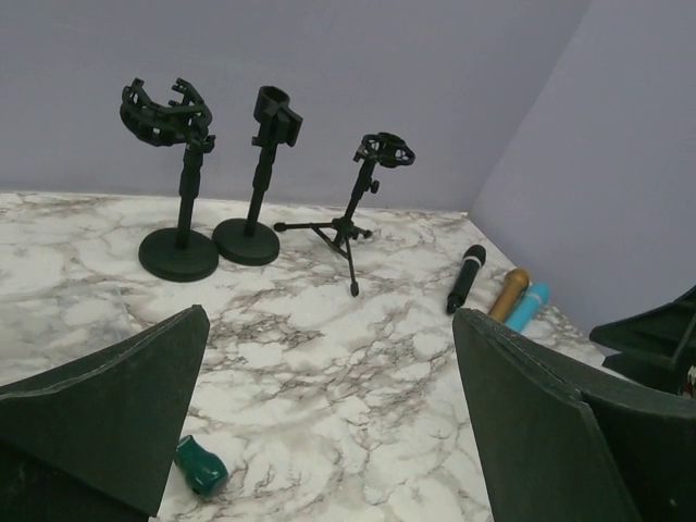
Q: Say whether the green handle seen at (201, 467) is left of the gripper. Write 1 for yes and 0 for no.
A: 1
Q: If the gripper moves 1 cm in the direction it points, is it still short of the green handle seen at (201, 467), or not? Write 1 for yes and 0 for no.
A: 1
